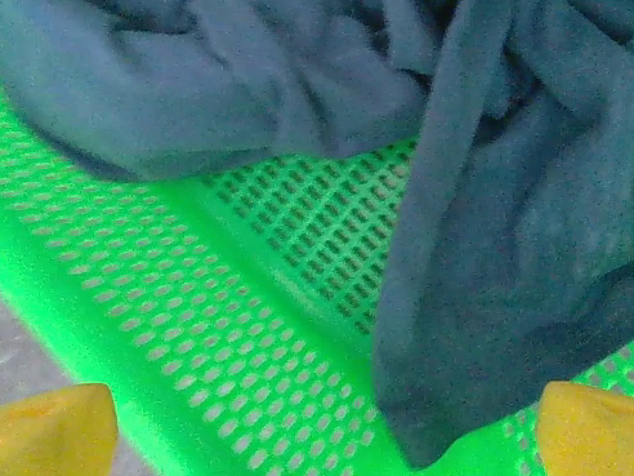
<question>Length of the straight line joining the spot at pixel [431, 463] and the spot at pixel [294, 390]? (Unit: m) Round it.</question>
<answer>0.06</answer>
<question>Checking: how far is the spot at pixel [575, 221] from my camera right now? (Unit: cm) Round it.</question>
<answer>18</answer>
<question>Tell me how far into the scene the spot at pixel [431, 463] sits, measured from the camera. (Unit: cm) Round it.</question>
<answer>20</answer>
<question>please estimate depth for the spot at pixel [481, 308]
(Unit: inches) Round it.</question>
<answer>8</answer>
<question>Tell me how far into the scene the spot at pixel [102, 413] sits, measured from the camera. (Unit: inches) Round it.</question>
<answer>4</answer>
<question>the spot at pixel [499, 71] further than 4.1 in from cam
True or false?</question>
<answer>True.</answer>
